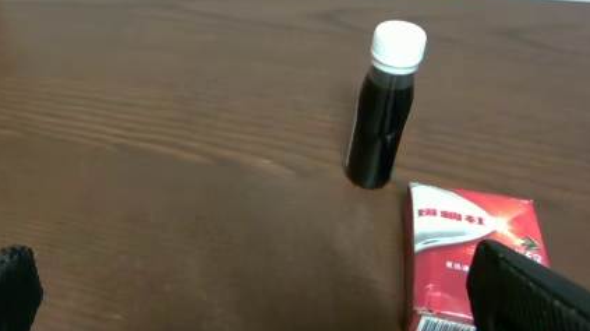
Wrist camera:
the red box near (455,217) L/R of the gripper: right
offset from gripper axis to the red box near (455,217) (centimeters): right by 12.1 and down by 9.8
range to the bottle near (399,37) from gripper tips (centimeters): 19.4
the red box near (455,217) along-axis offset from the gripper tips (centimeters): 13.3
